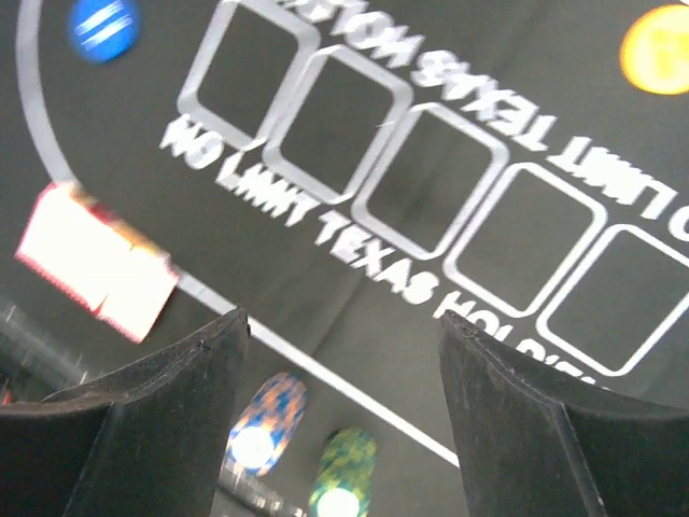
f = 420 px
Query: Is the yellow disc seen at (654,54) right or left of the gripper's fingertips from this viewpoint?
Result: right
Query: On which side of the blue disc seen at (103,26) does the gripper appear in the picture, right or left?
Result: right
